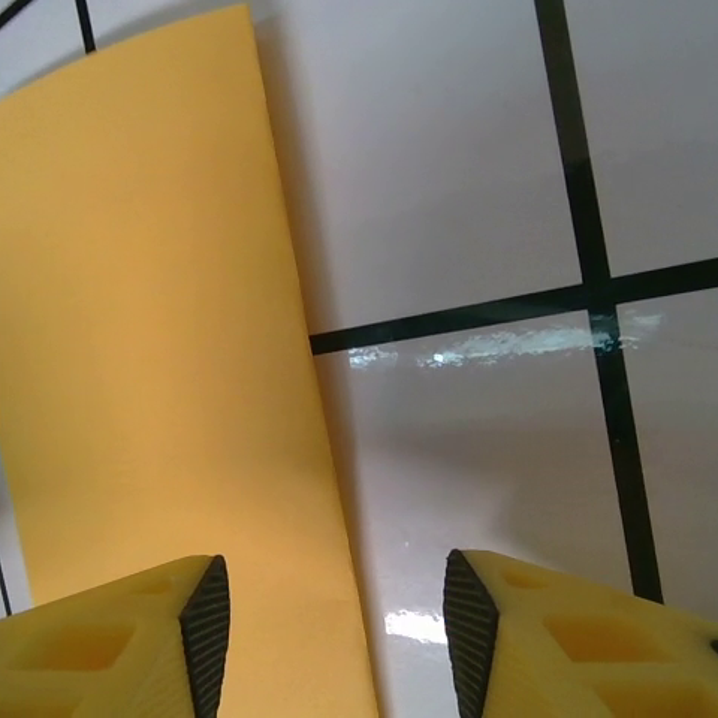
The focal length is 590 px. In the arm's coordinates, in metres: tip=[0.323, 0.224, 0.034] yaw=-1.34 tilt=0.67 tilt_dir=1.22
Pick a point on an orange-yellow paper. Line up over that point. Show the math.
Orange-yellow paper: pixel (109, 201)
Going straight down, the gripper lands at: (404, 533)
Error right in the image ≈ -0.064 m
Error up in the image ≈ 0.067 m
Image right, in the arm's axes = (cos(yaw), sin(yaw)) = (cos(-1.34), sin(-1.34)) = (0.229, -0.973)
Image up, in the arm's axes = (-sin(yaw), cos(yaw)) = (0.973, 0.229)
Move = error right · image right + error up · image up = -0.064 · (0.229, -0.973) + 0.067 · (0.973, 0.229) = (0.051, 0.078) m
Target = tip + move = (0.323, 0.224) + (0.051, 0.078) = (0.374, 0.302) m
Length of the move = √(0.051² + 0.078²) = 0.093 m
Lined up before the move (within 0.02 m)? 0.093 ≥ 0.02, so no
